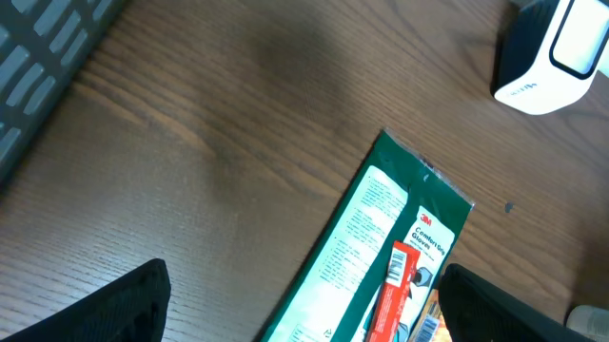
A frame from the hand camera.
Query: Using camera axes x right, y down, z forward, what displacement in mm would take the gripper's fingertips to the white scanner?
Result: 271, -176, 236
